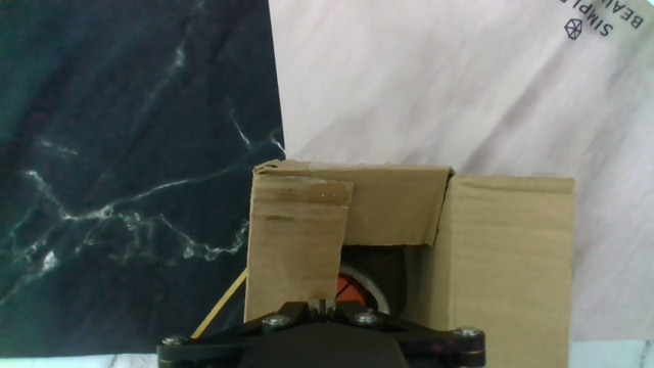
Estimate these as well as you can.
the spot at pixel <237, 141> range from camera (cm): 37.9
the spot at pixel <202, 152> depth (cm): 37.7
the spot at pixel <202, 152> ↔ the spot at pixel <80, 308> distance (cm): 15.6
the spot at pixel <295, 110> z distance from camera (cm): 38.2
